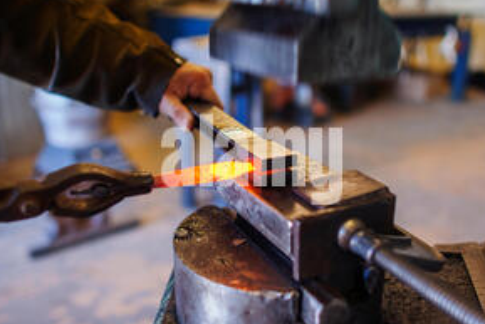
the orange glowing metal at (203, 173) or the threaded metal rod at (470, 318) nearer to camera For the orange glowing metal at (203, 173) versus the threaded metal rod at (470, 318), closer to the camera is the threaded metal rod.
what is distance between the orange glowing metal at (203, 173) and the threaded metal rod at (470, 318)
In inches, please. The distance separating the orange glowing metal at (203, 173) and the threaded metal rod at (470, 318) is roughly 12.1 inches.
